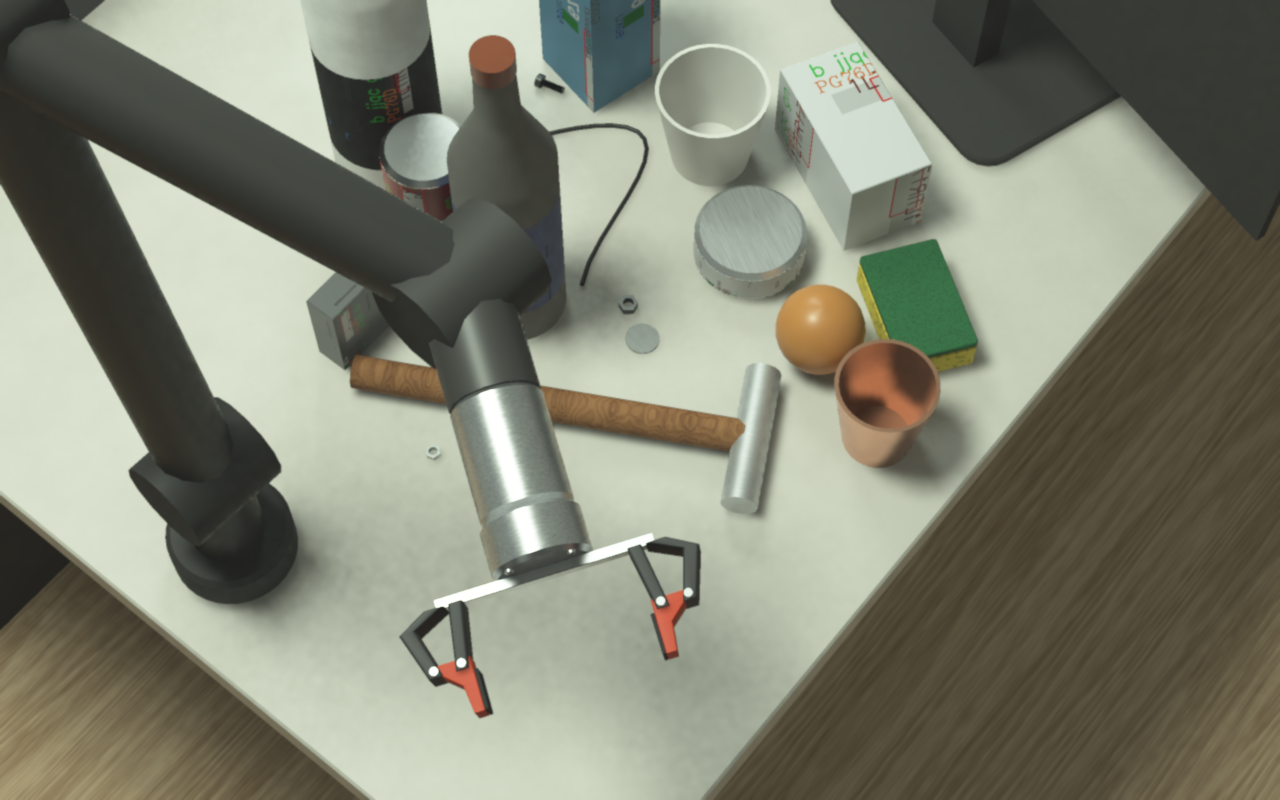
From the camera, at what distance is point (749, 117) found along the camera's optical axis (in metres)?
1.687

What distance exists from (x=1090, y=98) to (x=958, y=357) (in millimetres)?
268

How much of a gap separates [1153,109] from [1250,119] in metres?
0.111

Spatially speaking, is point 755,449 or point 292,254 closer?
point 755,449

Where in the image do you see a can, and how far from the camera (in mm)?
(749,242), 1631 mm

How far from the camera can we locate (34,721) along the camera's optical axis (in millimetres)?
2206

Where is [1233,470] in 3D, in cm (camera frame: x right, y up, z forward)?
(63.6, -7.6, 233.8)

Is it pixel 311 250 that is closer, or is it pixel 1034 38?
pixel 311 250

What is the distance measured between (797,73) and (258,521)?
0.527 m

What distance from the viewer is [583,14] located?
64.15 inches

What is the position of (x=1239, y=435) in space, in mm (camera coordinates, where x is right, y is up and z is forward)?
(648, -38, 2358)

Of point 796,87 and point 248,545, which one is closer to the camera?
point 248,545

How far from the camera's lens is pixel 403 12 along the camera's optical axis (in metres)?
1.509

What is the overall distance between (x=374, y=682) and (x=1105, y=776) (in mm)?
952

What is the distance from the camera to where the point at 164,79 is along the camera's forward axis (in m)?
1.114

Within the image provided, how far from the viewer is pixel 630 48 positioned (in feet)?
5.551

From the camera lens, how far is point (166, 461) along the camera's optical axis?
1.387 m

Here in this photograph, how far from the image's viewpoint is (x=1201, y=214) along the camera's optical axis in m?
2.492
